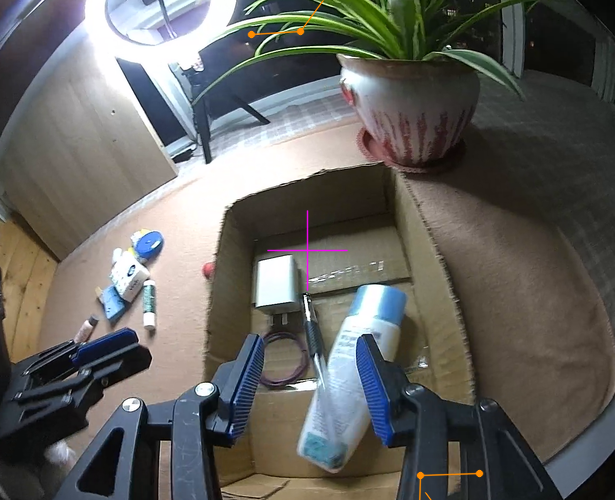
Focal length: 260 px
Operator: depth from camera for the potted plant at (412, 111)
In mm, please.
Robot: 202 millimeters
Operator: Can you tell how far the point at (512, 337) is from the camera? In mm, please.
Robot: 157 millimeters
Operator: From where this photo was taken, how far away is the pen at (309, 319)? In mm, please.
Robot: 208 millimeters
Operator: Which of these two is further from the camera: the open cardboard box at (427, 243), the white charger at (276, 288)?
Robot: the white charger
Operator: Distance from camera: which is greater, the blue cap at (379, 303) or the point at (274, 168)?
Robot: the point at (274, 168)
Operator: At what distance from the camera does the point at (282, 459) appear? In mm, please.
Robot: 155 millimeters
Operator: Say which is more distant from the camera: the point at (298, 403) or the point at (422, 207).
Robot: the point at (422, 207)
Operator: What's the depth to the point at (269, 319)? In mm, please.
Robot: 230 millimeters
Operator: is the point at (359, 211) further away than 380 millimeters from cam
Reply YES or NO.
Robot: NO
